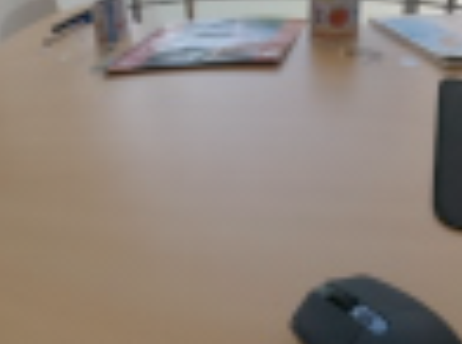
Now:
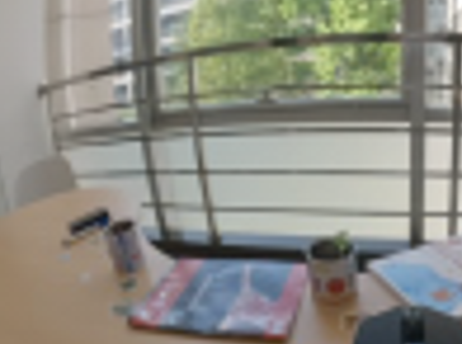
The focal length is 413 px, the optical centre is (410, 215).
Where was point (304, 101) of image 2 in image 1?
out of view
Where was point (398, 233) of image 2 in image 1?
hidden
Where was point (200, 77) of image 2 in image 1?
out of view
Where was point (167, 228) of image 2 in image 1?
hidden
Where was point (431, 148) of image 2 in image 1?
out of view
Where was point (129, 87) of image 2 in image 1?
out of view
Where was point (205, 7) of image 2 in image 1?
out of view
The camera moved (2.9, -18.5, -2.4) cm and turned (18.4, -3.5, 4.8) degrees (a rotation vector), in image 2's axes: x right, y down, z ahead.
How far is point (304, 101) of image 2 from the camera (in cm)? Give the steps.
Same point in image 1: out of view, so can't triangulate
Depth by eye ~ 188.3 cm
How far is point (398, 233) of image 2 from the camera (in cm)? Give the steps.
Same point in image 1: hidden, so can't triangulate
Depth by eye ~ 209.5 cm
